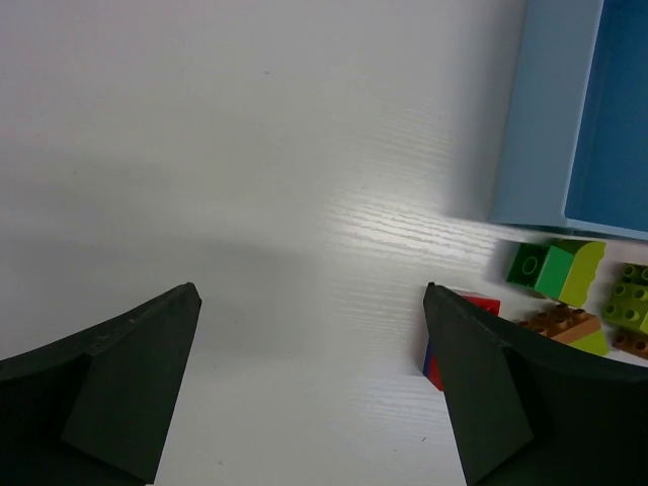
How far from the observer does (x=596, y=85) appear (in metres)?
0.283

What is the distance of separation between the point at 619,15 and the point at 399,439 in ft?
1.115

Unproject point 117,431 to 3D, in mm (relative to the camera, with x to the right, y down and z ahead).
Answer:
(-50, 45, 93)

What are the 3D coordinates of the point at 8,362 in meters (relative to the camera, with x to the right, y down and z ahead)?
(-0.064, 0.024, 0.079)

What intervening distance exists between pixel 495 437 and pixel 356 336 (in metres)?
0.182

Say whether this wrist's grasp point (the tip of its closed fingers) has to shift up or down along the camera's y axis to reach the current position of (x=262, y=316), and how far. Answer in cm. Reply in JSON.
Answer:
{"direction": "down", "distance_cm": 2.9}

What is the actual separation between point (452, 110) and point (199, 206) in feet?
0.587

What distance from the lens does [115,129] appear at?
0.777 feet

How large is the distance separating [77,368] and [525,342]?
0.094m

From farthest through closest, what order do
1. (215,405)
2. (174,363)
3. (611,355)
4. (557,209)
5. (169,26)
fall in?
(611,355), (215,405), (169,26), (557,209), (174,363)

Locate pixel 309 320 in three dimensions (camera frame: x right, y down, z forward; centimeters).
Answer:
(-1.2, 5.1, 26.4)

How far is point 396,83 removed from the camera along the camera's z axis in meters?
0.262

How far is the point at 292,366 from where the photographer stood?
264 millimetres

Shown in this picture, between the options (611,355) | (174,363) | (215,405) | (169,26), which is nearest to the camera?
(174,363)

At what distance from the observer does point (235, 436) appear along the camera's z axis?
26.1 cm

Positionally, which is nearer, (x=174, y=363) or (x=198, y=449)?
(x=174, y=363)

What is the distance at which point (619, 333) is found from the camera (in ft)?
0.977

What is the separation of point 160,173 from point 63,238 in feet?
0.227

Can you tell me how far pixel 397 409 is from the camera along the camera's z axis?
10.95 inches

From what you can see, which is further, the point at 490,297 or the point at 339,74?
the point at 490,297

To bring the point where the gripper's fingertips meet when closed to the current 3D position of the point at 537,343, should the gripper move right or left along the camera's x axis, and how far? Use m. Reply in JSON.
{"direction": "right", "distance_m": 0.053}

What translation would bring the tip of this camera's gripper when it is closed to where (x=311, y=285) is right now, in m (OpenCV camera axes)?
(-0.004, 0.009, 0.113)

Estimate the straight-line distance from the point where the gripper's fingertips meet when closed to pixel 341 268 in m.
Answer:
0.117

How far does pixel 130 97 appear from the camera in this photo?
23.7 cm

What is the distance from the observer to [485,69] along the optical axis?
0.889ft

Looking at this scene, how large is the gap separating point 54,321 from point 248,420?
0.445 ft
